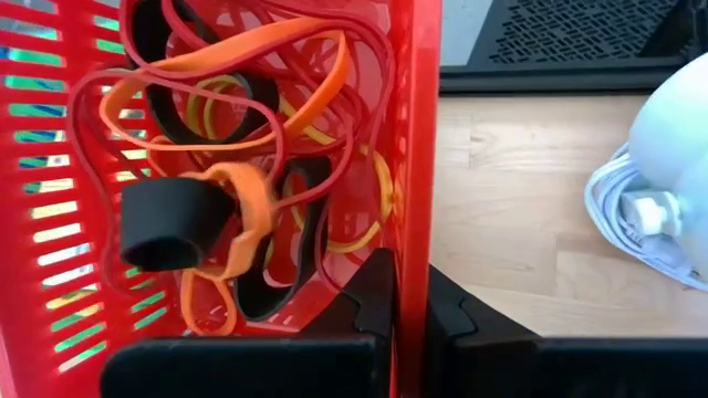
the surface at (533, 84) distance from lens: 284 millimeters
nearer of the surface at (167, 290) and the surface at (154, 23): The surface at (154, 23)
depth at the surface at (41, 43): 136 millimeters
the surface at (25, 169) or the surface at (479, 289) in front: The surface at (25, 169)
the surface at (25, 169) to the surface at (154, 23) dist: 74 millimeters
